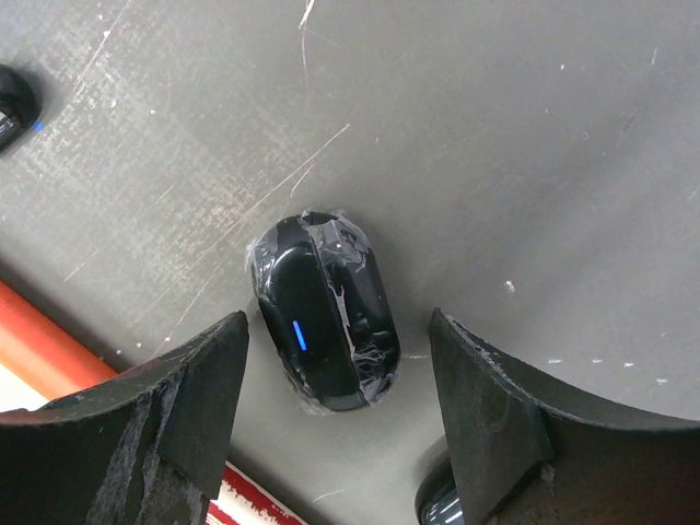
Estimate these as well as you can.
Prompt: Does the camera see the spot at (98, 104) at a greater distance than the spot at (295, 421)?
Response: No.

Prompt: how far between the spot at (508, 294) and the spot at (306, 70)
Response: 0.100 m.

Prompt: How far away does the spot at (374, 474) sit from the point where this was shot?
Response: 0.169 m.

